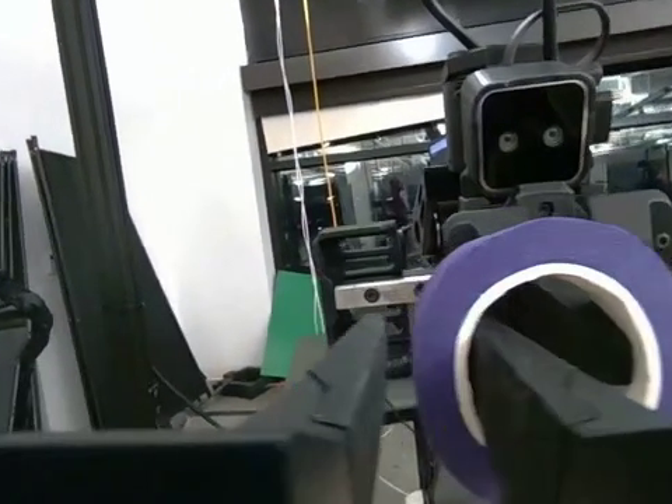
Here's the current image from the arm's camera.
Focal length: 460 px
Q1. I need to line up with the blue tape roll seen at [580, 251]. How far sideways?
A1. Right 3.2 centimetres.

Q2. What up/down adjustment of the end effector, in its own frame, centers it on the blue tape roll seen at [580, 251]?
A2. Up 2.1 centimetres.

